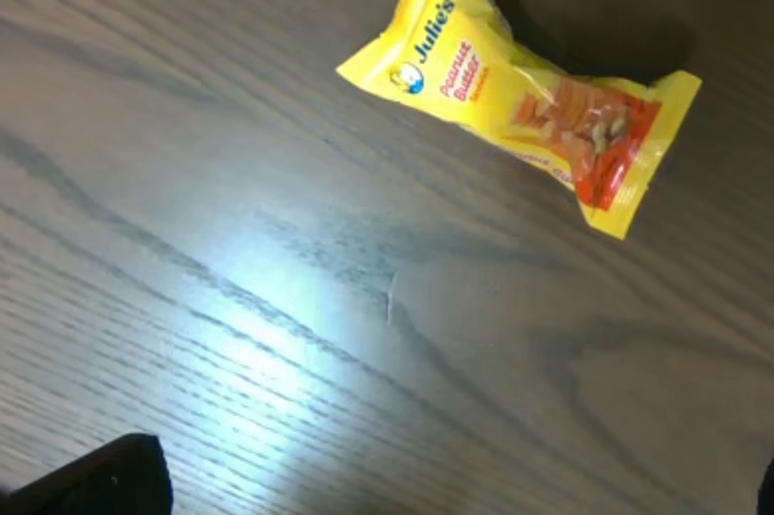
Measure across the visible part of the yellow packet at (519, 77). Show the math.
Real size ≈ 10.9 cm
Opposite edges: (399, 6), (659, 161)
Size in the image = sqrt((659 - 399)^2 + (161 - 6)^2) = 303 px
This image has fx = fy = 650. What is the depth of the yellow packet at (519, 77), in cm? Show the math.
Distance = focal length * real size / size in the image = 650 * 10.9 / 303 = 23.4 cm
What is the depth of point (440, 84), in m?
0.228
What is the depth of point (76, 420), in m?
0.276
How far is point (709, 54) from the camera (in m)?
0.255
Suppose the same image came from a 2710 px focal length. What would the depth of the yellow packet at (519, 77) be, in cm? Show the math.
Distance = focal length * real size / size in the image = 2710 * 10.9 / 303 = 97.5 cm
